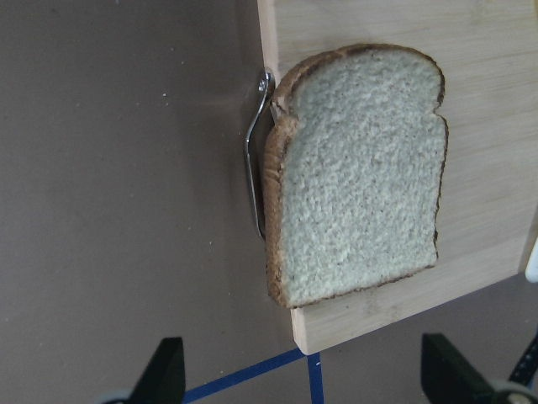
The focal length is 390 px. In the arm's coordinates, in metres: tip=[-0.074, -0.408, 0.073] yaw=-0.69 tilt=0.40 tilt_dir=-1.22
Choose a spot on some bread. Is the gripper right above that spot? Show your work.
Bread: at (354, 159)
Going straight down, the gripper lands at: (246, 267)
Error right in the image ≈ 0.051 m
Error up in the image ≈ 0.065 m
Image right, in the arm's axes = (cos(yaw), sin(yaw)) = (cos(-0.69), sin(-0.69)) = (0.771, -0.637)
Image up, in the arm's axes = (-sin(yaw), cos(yaw)) = (0.637, 0.771)
Move = error right × image right + error up × image up = 0.051 × (0.771, -0.637) + 0.065 × (0.637, 0.771) = (0.081, 0.018) m
New position = tip + move = (-0.074, -0.408) + (0.081, 0.018) = (0.007, -0.390) m
Distance to move = √(0.081² + 0.018²) = 0.083 m
Lined up (within 0.02 m)? 0.083 ≥ 0.02, so no
